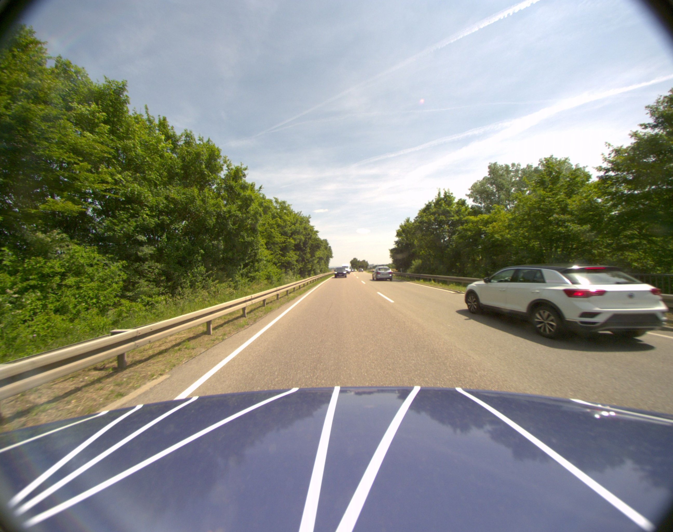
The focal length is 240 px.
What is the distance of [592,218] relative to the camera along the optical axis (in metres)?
9.87

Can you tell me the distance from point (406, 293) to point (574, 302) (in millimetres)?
10472

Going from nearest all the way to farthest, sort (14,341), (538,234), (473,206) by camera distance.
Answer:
(14,341), (538,234), (473,206)

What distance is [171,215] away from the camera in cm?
918

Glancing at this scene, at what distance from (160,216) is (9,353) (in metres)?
6.39

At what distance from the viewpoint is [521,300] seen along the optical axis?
17.9 ft

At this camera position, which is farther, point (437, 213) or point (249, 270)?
point (437, 213)

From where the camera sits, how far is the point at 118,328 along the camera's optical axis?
19.8 feet

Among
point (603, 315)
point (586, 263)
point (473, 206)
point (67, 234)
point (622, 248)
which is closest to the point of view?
point (603, 315)

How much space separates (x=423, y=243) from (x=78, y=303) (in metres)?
30.1

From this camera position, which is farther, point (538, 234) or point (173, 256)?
point (538, 234)

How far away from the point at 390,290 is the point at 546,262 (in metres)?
9.29

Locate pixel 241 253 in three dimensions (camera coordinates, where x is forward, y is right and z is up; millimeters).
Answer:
(14575, -5954, 932)

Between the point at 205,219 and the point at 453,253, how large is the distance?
2075 cm

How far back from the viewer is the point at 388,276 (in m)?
23.5

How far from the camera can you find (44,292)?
5.57m

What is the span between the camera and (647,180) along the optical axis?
27.3ft

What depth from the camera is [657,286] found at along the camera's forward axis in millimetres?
3288

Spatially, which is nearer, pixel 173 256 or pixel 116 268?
pixel 116 268

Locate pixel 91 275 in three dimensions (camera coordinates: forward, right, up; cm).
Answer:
(631, -658, -18)

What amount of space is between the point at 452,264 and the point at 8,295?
2595 cm

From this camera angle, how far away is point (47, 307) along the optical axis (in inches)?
220

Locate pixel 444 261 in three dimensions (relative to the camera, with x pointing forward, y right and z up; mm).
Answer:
(24286, 10915, 776)
